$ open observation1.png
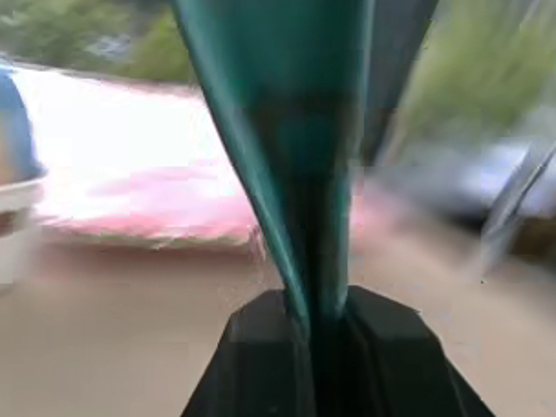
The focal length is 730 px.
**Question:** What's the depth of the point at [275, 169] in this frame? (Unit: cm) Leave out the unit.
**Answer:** 8.4

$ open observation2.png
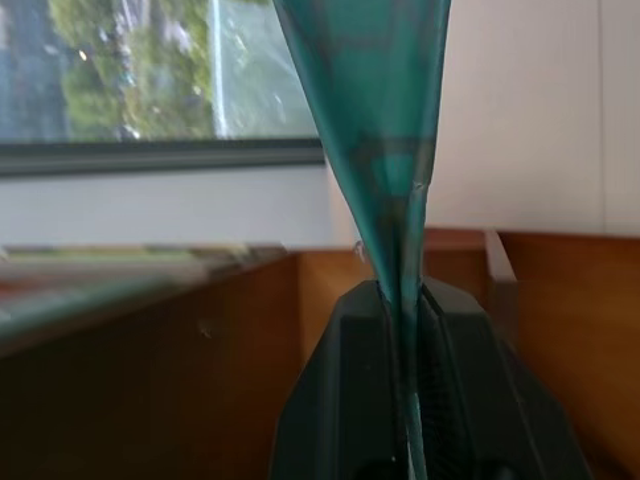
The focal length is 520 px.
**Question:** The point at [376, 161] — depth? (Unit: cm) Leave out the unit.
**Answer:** 8.8

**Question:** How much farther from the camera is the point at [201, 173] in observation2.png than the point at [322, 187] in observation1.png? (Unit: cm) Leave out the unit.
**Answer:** 80.9

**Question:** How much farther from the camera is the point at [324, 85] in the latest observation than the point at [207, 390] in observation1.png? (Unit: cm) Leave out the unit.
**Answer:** 2.0

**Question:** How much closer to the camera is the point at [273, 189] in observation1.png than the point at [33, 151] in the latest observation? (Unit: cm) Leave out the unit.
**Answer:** 75.6

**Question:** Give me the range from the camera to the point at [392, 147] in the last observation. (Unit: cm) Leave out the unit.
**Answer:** 8.8

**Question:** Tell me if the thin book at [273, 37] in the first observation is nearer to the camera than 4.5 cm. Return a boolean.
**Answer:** false

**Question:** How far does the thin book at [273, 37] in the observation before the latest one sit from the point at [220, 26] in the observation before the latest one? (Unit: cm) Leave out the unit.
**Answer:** 0.6

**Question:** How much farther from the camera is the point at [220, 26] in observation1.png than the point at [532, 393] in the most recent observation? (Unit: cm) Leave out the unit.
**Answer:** 2.1

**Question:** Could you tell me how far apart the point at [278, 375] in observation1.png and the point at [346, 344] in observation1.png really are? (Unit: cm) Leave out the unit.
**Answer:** 1.2

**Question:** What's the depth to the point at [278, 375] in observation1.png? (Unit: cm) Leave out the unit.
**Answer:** 7.1

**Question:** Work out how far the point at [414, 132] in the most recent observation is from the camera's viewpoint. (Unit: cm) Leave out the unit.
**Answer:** 8.9

